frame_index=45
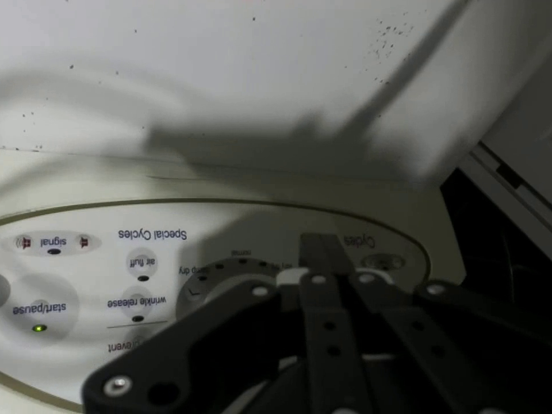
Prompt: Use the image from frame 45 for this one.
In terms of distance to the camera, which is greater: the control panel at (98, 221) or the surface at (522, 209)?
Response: the surface at (522, 209)

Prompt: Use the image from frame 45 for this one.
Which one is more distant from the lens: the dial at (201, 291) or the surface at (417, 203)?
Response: the surface at (417, 203)

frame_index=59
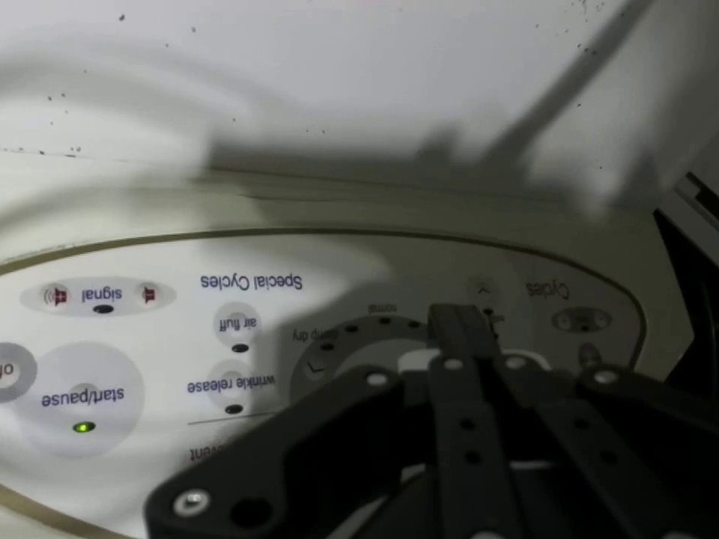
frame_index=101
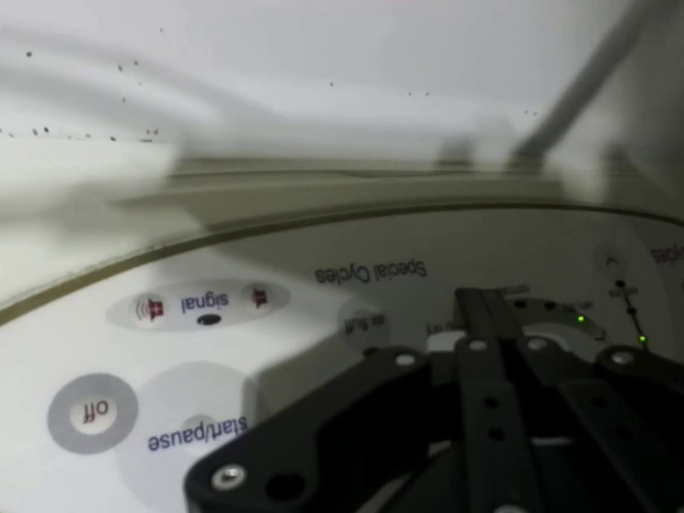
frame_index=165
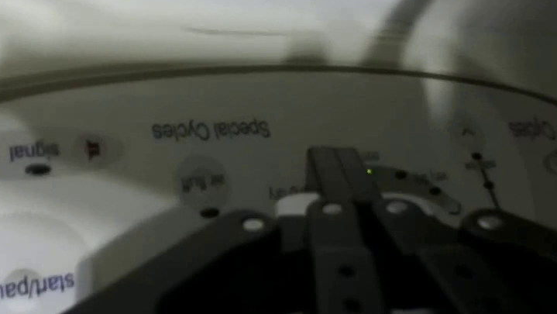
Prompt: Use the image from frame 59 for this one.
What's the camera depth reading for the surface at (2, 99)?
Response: around 184 millimeters

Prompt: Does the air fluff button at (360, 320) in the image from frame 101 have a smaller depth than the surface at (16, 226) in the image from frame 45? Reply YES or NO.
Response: YES

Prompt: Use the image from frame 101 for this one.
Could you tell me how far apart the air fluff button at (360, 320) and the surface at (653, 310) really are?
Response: around 143 millimeters

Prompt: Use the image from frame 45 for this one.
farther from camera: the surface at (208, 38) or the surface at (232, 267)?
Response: the surface at (232, 267)

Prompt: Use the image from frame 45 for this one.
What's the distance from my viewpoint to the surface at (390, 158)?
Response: around 359 millimeters

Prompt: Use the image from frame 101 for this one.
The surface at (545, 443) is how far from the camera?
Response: around 95 millimeters

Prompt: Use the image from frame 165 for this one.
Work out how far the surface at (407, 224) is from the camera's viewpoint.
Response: around 126 millimeters

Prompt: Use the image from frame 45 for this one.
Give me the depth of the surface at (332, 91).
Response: around 284 millimeters

